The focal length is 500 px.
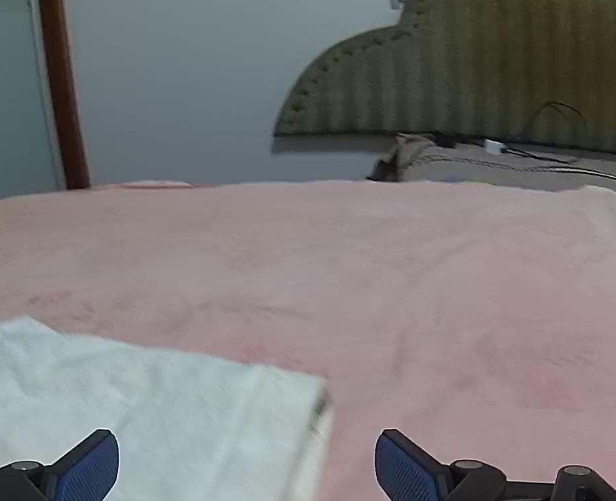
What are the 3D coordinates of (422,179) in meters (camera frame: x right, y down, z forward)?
(0.261, -0.165, 1.114)

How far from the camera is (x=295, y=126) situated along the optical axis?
1.566 m

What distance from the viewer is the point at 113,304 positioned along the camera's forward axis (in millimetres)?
469

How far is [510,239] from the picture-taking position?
574mm

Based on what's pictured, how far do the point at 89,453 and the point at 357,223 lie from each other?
557 millimetres

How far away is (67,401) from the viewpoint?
26.9 cm

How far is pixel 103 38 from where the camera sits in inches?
62.59

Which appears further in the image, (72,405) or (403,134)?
(403,134)

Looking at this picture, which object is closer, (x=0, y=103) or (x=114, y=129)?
(x=0, y=103)

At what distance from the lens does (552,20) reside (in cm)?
126.7

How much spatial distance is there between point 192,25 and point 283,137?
1.648ft

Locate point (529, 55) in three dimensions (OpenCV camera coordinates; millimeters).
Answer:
(674, -603, 1326)

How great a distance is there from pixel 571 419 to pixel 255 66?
4.911 feet

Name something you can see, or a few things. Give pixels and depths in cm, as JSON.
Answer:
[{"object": "pink blanket", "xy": [453, 309], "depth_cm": 42.8}, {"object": "green padded headboard", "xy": [553, 49], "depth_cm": 129.5}]

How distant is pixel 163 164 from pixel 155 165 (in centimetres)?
3.0

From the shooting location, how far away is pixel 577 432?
274 mm

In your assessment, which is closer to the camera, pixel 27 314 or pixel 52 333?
pixel 52 333

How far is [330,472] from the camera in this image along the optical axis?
256mm
